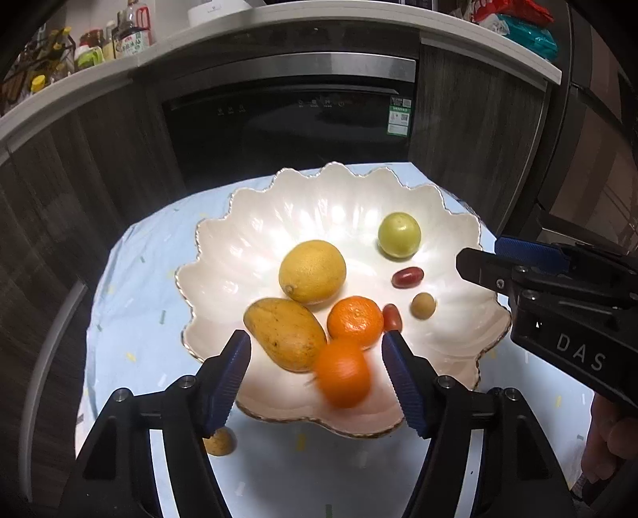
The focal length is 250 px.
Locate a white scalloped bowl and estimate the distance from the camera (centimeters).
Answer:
(223, 275), 21.6 centimeters

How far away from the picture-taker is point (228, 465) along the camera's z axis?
0.135 m

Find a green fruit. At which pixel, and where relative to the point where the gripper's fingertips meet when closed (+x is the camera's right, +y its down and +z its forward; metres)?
(399, 234), offset (0.085, -0.072, 0.106)

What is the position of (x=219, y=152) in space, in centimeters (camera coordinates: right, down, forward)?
(-23.8, -29.6, 52.4)

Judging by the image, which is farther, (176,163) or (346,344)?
(176,163)

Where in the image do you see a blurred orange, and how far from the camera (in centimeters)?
[342, 373], 14.1 centimeters

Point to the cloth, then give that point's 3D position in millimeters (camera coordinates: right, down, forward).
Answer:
(132, 303), at (-216, 38, 228)

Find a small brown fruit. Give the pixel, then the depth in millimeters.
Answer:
(424, 306), 201 millimeters

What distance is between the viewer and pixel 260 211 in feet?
0.853

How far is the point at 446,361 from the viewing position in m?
0.158

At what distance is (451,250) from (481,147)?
37.8cm

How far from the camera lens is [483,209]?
0.517m

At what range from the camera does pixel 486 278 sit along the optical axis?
0.103 meters

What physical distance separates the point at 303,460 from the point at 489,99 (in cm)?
63.5

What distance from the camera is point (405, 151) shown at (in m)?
0.460

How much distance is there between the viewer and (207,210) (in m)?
0.344

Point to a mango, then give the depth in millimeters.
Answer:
[284,334], 169 millimeters

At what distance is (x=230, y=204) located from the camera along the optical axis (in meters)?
0.245

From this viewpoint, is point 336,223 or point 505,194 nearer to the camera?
point 336,223

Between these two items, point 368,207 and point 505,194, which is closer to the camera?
point 368,207

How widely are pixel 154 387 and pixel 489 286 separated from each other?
26.6 cm

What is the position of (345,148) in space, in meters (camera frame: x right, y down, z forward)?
(0.065, -0.268, 0.485)

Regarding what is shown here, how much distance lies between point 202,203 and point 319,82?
32.3 cm
